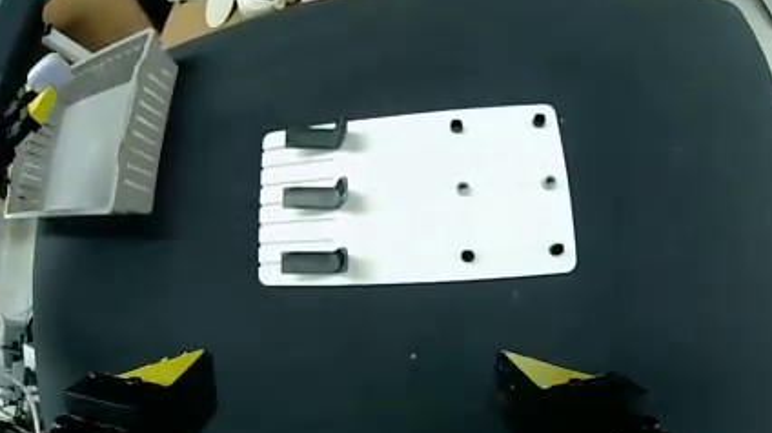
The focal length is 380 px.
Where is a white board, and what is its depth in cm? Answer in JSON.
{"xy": [494, 199], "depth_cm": 32.7}
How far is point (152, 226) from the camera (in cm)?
43.5
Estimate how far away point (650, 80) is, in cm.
30.6
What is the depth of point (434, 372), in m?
0.321
